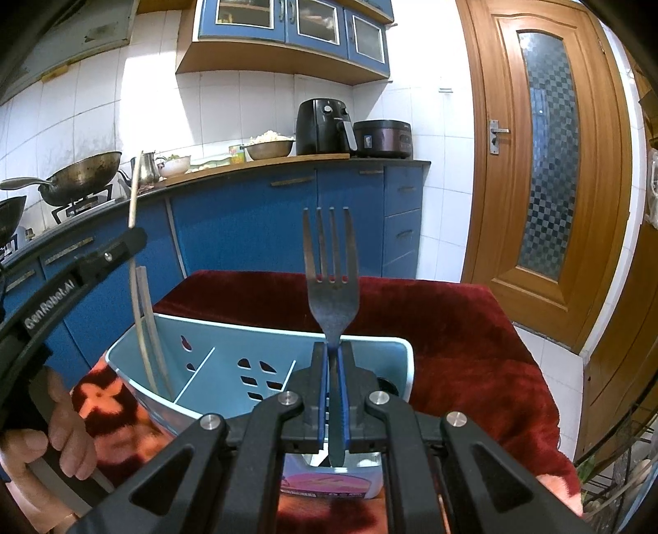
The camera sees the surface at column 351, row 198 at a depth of 35.8 inches.
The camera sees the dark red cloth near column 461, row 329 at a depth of 11.1 inches.
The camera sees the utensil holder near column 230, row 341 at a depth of 6.0 inches.
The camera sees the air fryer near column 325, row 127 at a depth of 36.2 inches.
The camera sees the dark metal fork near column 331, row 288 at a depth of 4.7 inches.
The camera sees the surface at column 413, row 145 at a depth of 47.1 inches.
